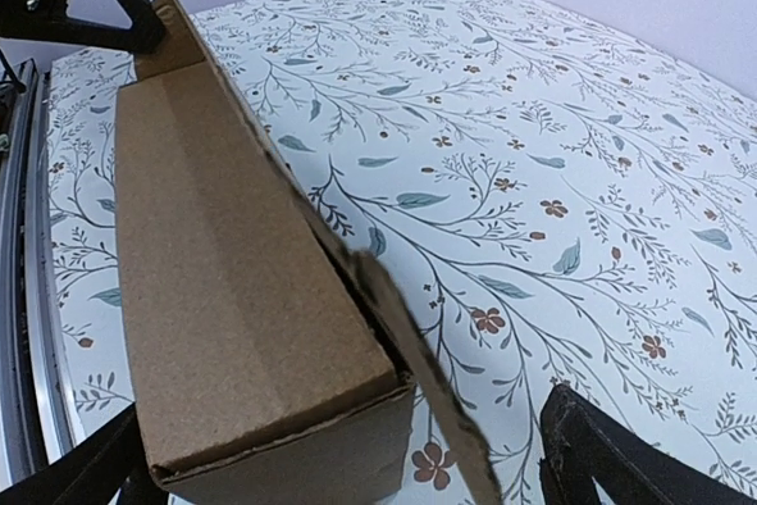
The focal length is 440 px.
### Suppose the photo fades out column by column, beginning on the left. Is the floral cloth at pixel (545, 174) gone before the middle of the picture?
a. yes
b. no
b. no

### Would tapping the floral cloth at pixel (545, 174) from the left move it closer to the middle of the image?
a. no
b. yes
a. no

